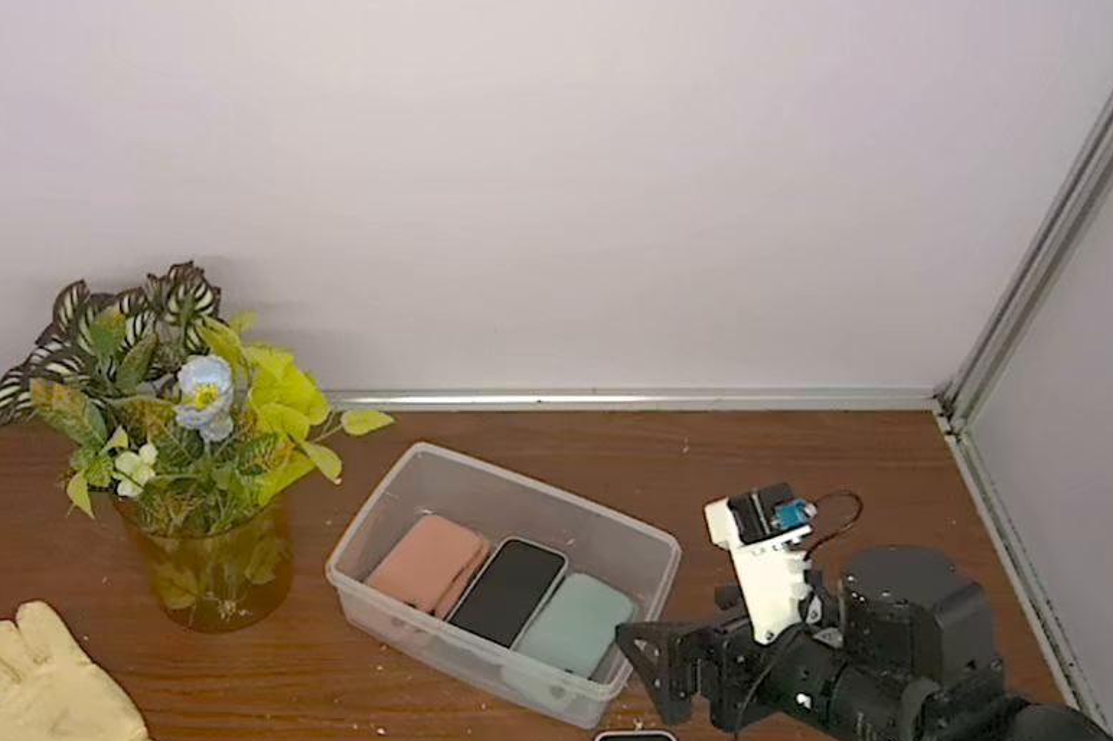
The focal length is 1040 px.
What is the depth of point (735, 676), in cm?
62.8
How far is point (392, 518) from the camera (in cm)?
110.2
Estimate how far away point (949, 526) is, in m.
1.128
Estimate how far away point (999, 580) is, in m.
1.093
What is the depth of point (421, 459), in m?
1.074
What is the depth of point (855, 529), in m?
0.601
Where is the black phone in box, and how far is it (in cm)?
(503, 601), 104.6 cm
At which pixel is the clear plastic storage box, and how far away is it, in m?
(525, 593), 1.048 m
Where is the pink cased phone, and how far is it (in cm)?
(431, 567), 106.6 cm
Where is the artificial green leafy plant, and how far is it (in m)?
(182, 417), 0.871 m
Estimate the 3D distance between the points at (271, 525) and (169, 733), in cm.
23.7
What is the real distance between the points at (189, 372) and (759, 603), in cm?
49.8
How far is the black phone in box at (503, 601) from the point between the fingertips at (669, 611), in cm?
32.9
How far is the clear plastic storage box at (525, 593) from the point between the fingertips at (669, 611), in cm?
32.5
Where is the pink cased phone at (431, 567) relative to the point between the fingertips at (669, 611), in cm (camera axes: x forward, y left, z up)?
33.6, 15.7, 0.8
